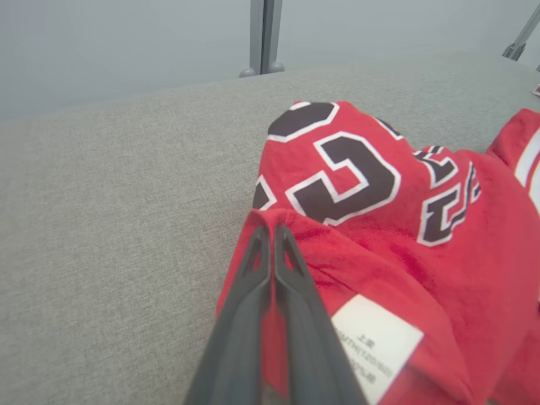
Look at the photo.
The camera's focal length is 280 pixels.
I need to know which of the spot at pixel [503, 304] and the spot at pixel [400, 18] is farther from the camera.
Answer: spot at pixel [400, 18]
I'm trying to figure out how much farther back the spot at pixel [242, 98] is than the spot at pixel [301, 346]. Any idea (cm)? Just the number.
Answer: 23.1
Which is the more distant of the spot at pixel [496, 176] and the spot at pixel [412, 215]?
Answer: spot at pixel [496, 176]
Looking at this photo, what's the depth of the spot at pixel [358, 256] (cm)? Just the number.
Answer: 10.6
What's the as-the-crow-flies distance from the spot at pixel [412, 215] to the spot at pixel [503, 304] (cm)? Just the number.
Answer: 5.2
